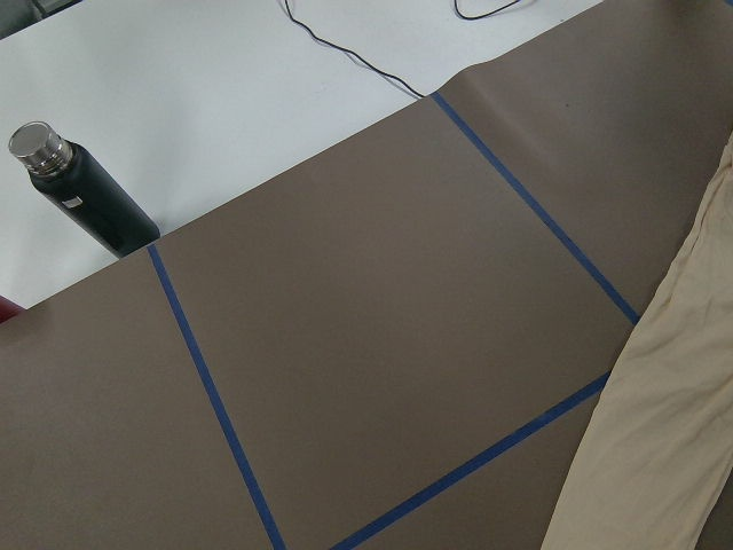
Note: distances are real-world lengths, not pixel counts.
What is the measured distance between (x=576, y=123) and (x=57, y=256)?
724 millimetres

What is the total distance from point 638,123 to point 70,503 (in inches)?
28.95

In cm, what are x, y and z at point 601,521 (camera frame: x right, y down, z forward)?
(19.9, 20.7, 45.2)

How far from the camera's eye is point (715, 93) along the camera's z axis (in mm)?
630

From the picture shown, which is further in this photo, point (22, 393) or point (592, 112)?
point (592, 112)

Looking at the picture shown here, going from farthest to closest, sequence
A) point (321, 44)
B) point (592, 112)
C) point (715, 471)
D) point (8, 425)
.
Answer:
point (321, 44) > point (592, 112) > point (8, 425) > point (715, 471)

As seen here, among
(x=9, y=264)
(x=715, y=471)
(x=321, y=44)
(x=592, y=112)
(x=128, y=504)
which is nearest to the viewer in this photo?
(x=715, y=471)

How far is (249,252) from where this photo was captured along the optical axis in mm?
613

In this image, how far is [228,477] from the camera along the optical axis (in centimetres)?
50.8

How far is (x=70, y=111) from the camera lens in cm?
89.9

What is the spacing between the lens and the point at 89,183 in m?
0.62

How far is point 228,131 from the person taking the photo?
32.89 inches

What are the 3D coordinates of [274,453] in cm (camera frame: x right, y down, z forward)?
(-8.9, 16.8, 51.2)

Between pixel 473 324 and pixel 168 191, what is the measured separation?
0.51 metres

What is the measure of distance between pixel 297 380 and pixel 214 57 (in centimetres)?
63.6

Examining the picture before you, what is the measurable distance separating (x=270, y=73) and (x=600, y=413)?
2.327ft

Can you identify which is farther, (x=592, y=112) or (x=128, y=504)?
(x=592, y=112)

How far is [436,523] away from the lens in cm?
46.9

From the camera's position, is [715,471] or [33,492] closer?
[715,471]

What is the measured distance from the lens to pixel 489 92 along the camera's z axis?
2.200 feet

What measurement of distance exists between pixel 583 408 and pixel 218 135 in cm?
65.0

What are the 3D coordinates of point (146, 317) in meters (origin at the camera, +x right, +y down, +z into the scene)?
(-0.246, 0.044, 0.592)

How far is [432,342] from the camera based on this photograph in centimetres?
54.1
